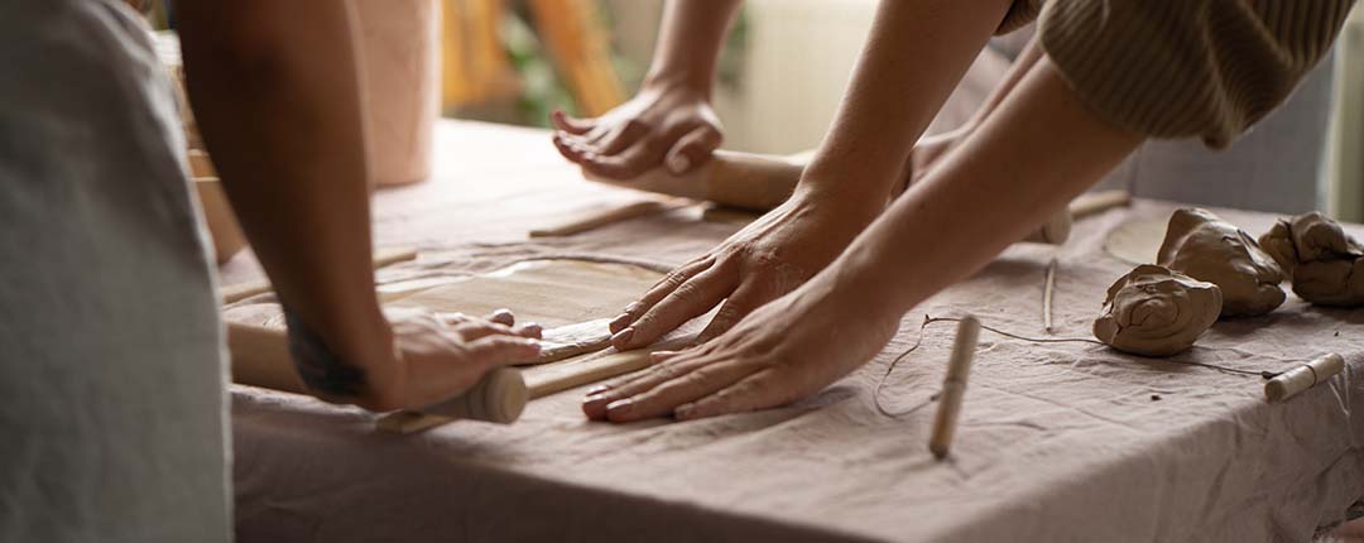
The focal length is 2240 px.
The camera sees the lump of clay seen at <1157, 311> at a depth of 151cm.
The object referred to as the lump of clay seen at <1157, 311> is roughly 9cm long.
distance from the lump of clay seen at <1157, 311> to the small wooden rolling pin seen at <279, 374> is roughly 59cm
